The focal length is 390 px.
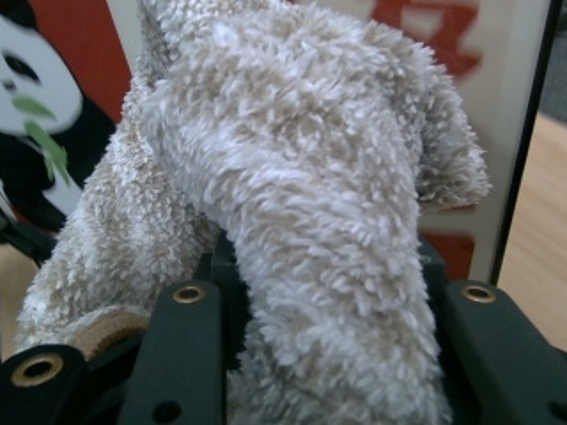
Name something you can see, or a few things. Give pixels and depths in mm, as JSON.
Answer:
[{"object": "cloth", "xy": [295, 213], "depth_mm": 68}]

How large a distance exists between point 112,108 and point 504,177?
16.9cm

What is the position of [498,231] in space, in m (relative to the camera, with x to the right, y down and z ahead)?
(0.083, 0.007, 0.149)

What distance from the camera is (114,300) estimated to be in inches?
3.89

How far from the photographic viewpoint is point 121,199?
4.06 inches

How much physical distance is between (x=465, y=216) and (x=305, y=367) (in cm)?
11.3

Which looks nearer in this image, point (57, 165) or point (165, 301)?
point (165, 301)

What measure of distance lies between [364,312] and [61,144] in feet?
0.666

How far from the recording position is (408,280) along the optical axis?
0.220ft

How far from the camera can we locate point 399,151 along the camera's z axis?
79mm

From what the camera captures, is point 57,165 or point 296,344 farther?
point 57,165

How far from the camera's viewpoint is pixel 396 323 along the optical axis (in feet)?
0.210

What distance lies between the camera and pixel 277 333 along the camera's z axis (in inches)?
2.58

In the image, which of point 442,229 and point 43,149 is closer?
point 442,229

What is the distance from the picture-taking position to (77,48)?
0.167 meters

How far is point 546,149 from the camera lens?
0.373 meters

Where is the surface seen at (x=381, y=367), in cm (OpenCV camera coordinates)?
(1.6, 2.5, 6.1)

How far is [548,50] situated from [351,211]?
0.294ft
